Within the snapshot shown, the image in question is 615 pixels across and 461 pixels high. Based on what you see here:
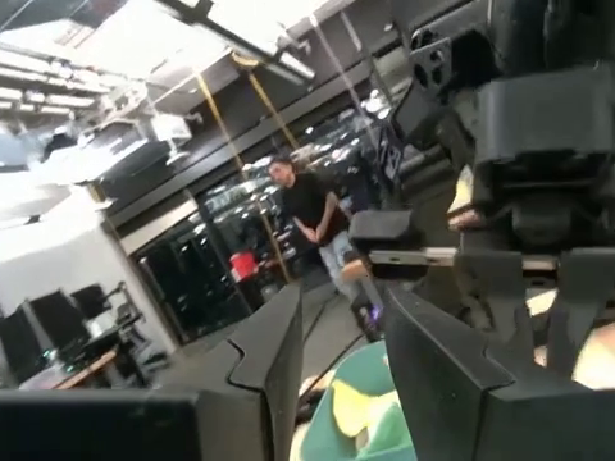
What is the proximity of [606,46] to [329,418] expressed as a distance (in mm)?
520

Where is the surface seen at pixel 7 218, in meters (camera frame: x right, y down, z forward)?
(-3.094, -0.125, 4.242)

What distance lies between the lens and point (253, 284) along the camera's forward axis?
497.3cm

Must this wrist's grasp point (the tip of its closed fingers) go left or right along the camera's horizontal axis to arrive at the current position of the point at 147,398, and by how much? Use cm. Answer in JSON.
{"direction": "left", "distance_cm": 2.4}

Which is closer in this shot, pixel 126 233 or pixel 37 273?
pixel 37 273

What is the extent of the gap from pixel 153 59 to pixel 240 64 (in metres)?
1.109

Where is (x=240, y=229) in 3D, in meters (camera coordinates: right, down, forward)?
(-0.819, -0.007, 5.067)

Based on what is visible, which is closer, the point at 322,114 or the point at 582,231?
the point at 582,231

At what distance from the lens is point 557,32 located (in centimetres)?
18.2

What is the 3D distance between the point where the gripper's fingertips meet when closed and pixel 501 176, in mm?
114

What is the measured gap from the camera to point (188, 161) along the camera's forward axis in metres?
5.141

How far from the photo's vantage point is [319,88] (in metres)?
4.653

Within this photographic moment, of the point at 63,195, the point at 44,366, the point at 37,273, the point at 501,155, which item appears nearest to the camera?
the point at 501,155

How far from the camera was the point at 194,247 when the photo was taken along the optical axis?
17.270 ft

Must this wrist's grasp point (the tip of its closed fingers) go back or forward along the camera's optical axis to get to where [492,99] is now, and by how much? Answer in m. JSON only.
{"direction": "forward", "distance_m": 0.060}

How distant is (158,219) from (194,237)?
0.529 metres

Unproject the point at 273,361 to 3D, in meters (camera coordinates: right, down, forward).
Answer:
(-0.005, 0.021, 0.066)

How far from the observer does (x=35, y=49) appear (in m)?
2.999

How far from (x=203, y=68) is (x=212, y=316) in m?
2.985

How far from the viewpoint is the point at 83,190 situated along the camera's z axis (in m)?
5.347

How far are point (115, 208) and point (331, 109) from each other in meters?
3.056

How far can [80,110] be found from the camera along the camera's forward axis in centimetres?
399.3

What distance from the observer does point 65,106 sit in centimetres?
379.2

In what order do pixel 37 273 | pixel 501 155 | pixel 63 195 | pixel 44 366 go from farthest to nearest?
1. pixel 63 195
2. pixel 37 273
3. pixel 44 366
4. pixel 501 155

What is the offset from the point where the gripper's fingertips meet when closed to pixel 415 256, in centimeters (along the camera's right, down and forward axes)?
(4.8, -0.6, 11.6)

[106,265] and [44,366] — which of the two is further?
[106,265]

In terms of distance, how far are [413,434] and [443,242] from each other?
0.152 metres
